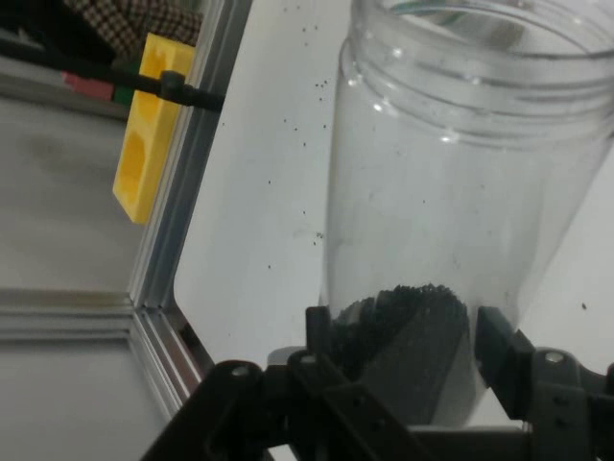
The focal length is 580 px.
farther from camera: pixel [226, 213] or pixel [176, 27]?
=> Pixel [176, 27].
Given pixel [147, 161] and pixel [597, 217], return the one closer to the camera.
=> Pixel [597, 217].
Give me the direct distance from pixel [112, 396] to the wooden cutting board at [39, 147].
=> Not found.
